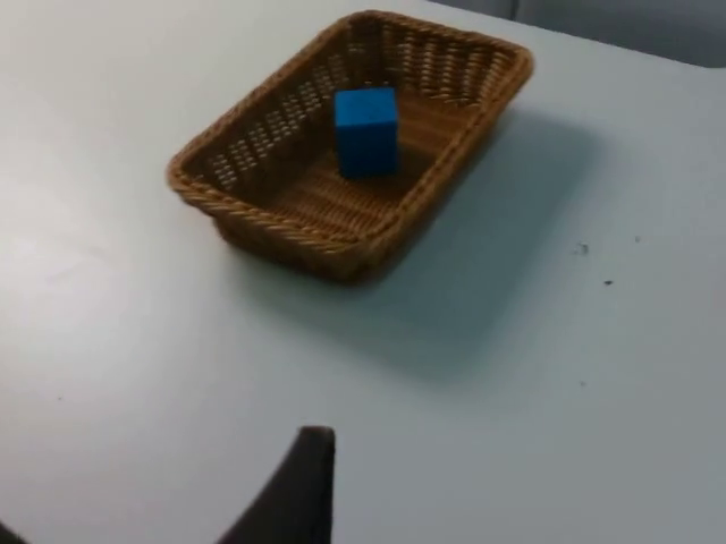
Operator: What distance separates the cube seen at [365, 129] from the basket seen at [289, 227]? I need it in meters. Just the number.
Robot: 0.129
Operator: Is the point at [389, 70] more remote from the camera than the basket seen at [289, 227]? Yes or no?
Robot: yes
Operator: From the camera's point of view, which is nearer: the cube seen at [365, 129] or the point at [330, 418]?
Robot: point at [330, 418]
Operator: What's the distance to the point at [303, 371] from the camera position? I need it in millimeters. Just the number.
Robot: 466
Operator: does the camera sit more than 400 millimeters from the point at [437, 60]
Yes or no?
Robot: yes
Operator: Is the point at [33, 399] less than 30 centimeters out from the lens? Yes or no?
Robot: no
